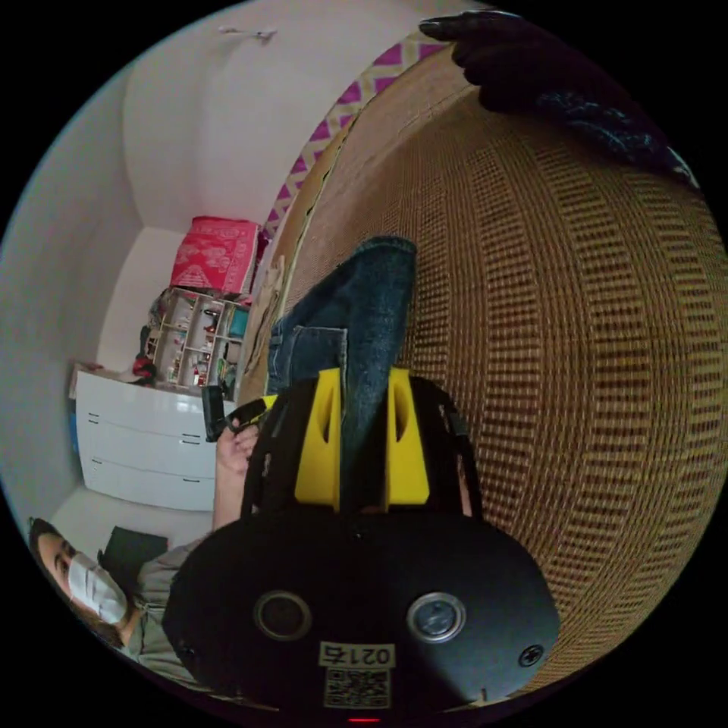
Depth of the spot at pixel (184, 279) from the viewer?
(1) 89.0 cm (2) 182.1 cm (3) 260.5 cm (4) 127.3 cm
(2) 182.1 cm
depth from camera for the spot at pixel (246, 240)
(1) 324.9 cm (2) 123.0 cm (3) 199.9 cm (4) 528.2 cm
(3) 199.9 cm
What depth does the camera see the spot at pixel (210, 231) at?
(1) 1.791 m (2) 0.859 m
(1) 1.791 m
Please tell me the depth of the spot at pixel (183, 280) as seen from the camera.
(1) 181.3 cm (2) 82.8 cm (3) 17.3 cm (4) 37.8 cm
(1) 181.3 cm
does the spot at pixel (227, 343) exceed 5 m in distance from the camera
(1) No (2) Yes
(1) No
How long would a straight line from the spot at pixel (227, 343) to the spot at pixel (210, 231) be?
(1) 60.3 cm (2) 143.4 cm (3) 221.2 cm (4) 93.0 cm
(2) 143.4 cm
